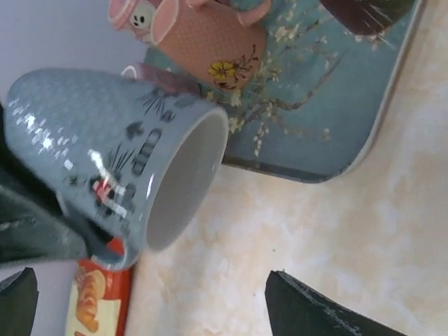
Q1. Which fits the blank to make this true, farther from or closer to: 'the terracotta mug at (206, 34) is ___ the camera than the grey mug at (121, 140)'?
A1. farther from

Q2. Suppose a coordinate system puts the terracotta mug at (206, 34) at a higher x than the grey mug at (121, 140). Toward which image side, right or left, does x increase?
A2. right

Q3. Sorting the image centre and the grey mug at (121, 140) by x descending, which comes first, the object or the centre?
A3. the centre

